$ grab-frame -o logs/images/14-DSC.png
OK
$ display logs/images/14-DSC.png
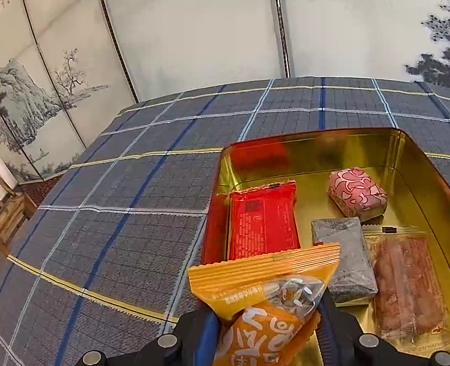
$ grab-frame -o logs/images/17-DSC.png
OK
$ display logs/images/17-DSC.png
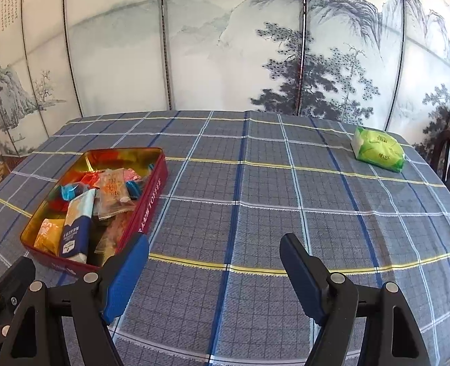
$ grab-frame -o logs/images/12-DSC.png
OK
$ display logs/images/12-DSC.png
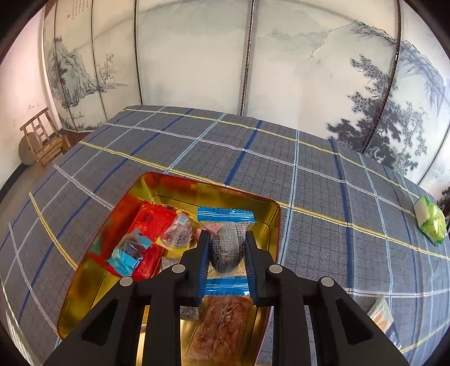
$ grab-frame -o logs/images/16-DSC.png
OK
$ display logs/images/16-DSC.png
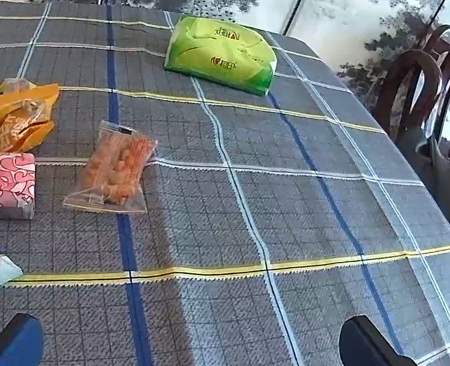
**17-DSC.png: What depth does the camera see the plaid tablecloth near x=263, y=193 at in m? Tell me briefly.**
The plaid tablecloth near x=263, y=193 sits about 0.335 m away.

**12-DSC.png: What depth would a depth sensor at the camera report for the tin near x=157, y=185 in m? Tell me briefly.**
The camera is 0.216 m from the tin near x=157, y=185.

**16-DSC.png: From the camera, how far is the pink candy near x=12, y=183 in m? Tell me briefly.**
About 0.208 m from the camera.

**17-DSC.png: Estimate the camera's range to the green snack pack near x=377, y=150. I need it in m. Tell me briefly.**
Close to 0.384 m.

